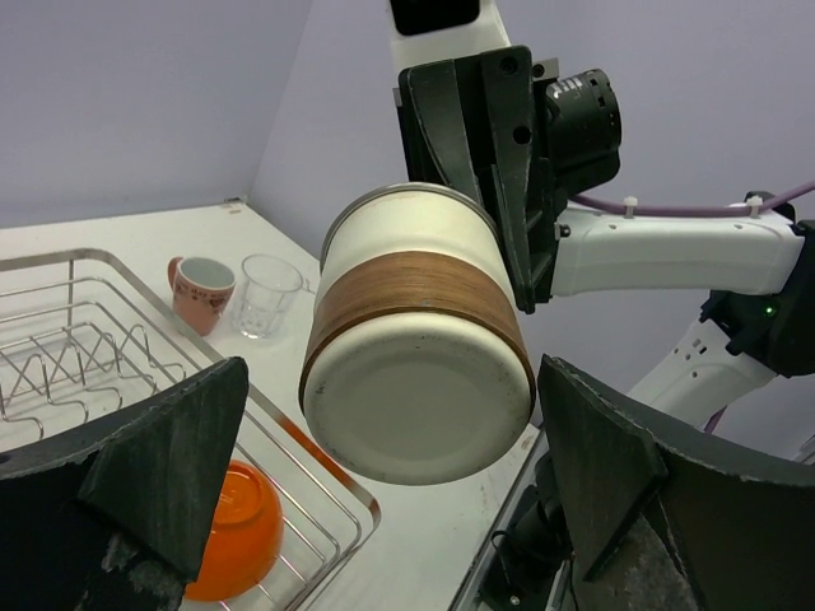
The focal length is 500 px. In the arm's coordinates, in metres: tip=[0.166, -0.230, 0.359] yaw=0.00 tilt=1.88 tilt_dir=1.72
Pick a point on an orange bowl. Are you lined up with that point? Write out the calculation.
Orange bowl: at (245, 540)
Going straight down, the gripper lands: below the image
Gap right in the image: about -0.006 m
Gap up in the image: about 0.129 m
Image right, in the arm's axes = (cos(yaw), sin(yaw)) = (cos(0.00), sin(0.00)) = (1.000, 0.000)
Image up, in the arm's axes = (-sin(yaw), cos(yaw)) = (0.000, 1.000)
Move = gap right * image right + gap up * image up = -0.006 * (1.000, 0.000) + 0.129 * (0.000, 1.000) = (-0.006, 0.129) m
Target = tip + move = (0.166, -0.230) + (-0.006, 0.129) = (0.160, -0.101) m
Distance to move = sqrt((-0.006)^2 + 0.129^2) = 0.129 m
Lined up (within 0.02 m)? 0.129 >= 0.02, so no
